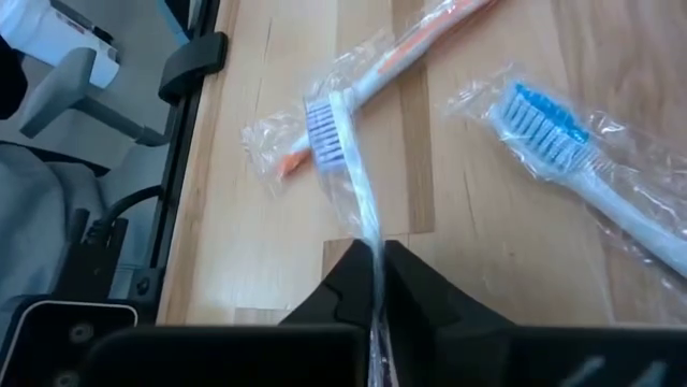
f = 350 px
Input: Which is further off, the surface at <277, 321> or the surface at <312, 86>?
[1] the surface at <312, 86> [2] the surface at <277, 321>
Output: 1
Input: Are the camera and the surface at <161, 45> separated by more than 500 centimeters?
[1] No [2] Yes
Output: 1
Input: The surface at <181, 334> or the surface at <128, 31>: which one is nearer the camera?
[1] the surface at <181, 334> [2] the surface at <128, 31>
Output: 1
Input: In this picture, how far from the camera is the surface at <297, 157>?
[1] 15.3 centimeters [2] 26.8 centimeters
Output: 1
Input: How much distance separates the camera from the surface at <352, 61>?
[1] 31.4 centimeters [2] 15.6 centimeters
Output: 2
Input: Calculate the distance from the surface at <312, 86> to the surface at <128, 31>.
[1] 303.6 centimeters [2] 617.8 centimeters
Output: 1
